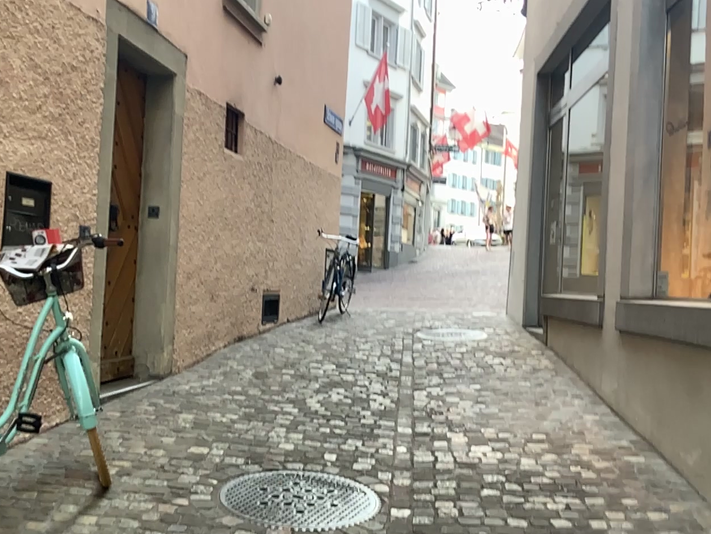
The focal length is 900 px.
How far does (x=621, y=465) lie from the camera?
14.6 feet

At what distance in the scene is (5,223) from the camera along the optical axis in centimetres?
405

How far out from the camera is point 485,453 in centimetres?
467

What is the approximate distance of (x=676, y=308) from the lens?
14.6ft

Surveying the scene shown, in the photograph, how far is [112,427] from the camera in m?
4.83

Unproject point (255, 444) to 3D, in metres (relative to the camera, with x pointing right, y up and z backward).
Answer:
(-0.51, -0.91, -4.63)

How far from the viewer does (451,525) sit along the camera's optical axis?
3.64 metres

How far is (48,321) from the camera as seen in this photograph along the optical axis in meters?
3.65

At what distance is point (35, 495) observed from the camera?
363cm

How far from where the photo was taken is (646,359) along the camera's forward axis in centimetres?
499
